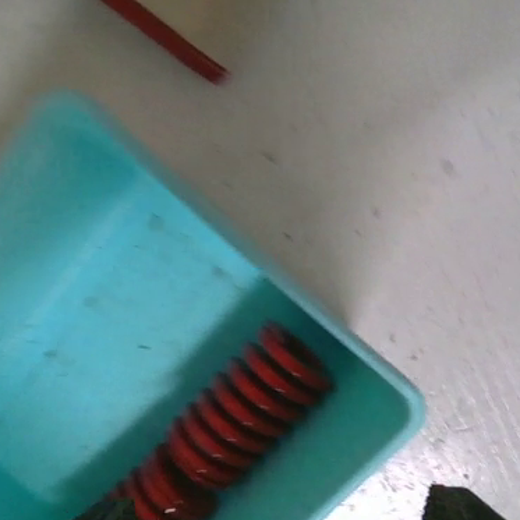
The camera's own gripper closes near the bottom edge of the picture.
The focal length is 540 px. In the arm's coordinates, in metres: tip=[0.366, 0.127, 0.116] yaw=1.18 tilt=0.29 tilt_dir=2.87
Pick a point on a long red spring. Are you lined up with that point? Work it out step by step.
Long red spring: pixel (227, 434)
Where the gripper would land: (282, 397)
Offset right in the picture ≈ -0.017 m
Offset up in the picture ≈ -0.012 m
Picture right, in the arm's axes = (cos(yaw), sin(yaw)) = (cos(1.18), sin(1.18)) = (0.381, 0.925)
Picture up, in the arm's axes = (-sin(yaw), cos(yaw)) = (-0.925, 0.381)
Move = offset right · picture right + offset up · picture up = -0.017 · (0.381, 0.925) + (-0.012) · (-0.925, 0.381) = (0.005, -0.020) m
Target = tip + move = (0.366, 0.127) + (0.005, -0.020) = (0.371, 0.107) m
Length of the move = √(0.005² + (-0.020)²) = 0.021 m
Lined up (within 0.02 m)? 0.021 ≥ 0.02, so no
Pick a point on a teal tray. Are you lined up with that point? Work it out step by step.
Teal tray: pixel (32, 350)
Where the gripper would land: (282, 397)
Offset right in the picture ≈ -0.090 m
Offset up in the picture ≈ 0.009 m
Picture right, in the arm's axes = (cos(yaw), sin(yaw)) = (cos(1.18), sin(1.18)) = (0.381, 0.925)
Picture up, in the arm's axes = (-sin(yaw), cos(yaw)) = (-0.925, 0.381)
Move = offset right · picture right + offset up · picture up = -0.090 · (0.381, 0.925) + 0.009 · (-0.925, 0.381) = (-0.043, -0.080) m
Target = tip + move = (0.366, 0.127) + (-0.043, -0.080) = (0.323, 0.047) m
Length of the move = √((-0.043)² + (-0.080)²) = 0.091 m
Lined up (within 0.02 m)? 0.091 ≥ 0.02, so no
